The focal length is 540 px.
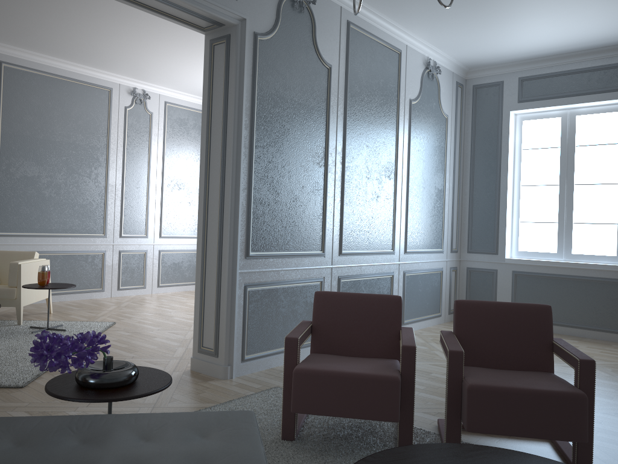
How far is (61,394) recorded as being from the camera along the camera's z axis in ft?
5.57

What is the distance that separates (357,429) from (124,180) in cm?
515

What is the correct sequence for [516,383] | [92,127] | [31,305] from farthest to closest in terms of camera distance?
[92,127]
[31,305]
[516,383]

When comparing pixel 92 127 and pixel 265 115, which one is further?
pixel 92 127

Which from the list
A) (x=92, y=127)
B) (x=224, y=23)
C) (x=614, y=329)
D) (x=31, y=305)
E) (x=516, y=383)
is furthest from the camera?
(x=92, y=127)

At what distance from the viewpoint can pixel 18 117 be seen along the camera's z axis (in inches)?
227

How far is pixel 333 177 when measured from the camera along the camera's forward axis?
409 centimetres

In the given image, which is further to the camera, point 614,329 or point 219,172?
point 614,329

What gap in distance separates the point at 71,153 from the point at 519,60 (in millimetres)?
5049

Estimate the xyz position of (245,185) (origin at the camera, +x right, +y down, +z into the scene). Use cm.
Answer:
(-40, -23, 337)

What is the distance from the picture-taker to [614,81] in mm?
5017

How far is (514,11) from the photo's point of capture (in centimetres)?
430

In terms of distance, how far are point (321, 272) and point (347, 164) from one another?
0.88m

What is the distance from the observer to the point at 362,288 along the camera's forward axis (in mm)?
4425

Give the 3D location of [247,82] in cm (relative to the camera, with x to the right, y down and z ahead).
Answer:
(-39, -88, 337)

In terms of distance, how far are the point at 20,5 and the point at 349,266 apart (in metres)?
3.54

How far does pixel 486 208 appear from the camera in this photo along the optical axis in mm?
5751

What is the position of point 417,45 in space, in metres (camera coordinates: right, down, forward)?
(1.03, -1.67, 5.04)

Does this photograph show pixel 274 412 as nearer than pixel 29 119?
Yes

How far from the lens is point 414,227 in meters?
5.09

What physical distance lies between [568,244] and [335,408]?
4088mm

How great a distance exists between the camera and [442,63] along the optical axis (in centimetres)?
546

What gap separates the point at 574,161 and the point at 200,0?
4062 millimetres
